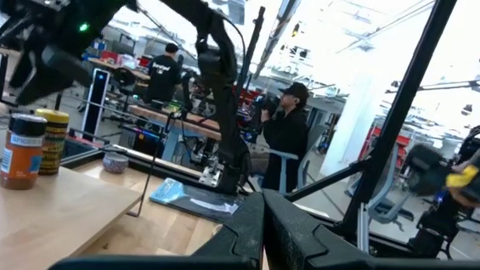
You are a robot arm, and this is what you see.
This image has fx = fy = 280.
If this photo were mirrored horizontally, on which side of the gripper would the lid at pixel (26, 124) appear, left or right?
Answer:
right
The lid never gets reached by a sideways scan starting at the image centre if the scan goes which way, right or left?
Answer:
right
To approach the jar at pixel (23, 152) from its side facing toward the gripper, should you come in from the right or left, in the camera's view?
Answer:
right
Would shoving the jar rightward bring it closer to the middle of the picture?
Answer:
yes
